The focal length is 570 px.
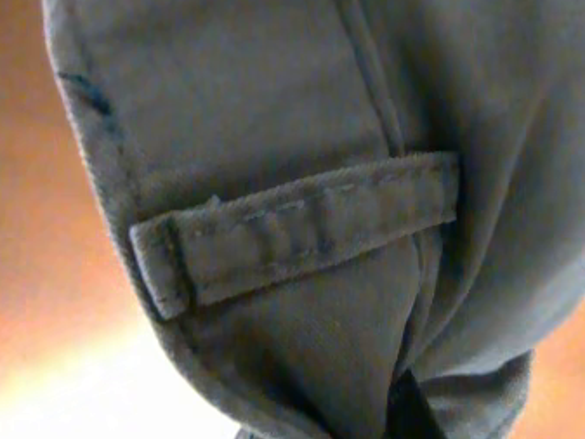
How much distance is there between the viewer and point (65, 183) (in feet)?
1.395

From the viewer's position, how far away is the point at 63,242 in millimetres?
438

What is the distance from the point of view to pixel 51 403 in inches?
19.11

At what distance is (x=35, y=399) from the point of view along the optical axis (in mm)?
498

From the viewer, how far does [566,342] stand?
0.233 m

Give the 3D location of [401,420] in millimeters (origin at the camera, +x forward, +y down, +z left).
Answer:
(71, 25, -14)

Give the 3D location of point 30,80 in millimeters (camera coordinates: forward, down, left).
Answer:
(430, -102, 189)

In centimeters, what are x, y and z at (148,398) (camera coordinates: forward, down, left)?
(40.9, 12.3, 9.8)

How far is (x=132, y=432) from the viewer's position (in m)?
0.427

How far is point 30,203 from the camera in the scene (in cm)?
45.6

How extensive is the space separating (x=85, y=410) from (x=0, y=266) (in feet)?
0.462

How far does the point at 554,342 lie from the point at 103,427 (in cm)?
34.5

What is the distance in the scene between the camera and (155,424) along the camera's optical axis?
410mm

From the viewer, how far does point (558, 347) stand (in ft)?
0.775
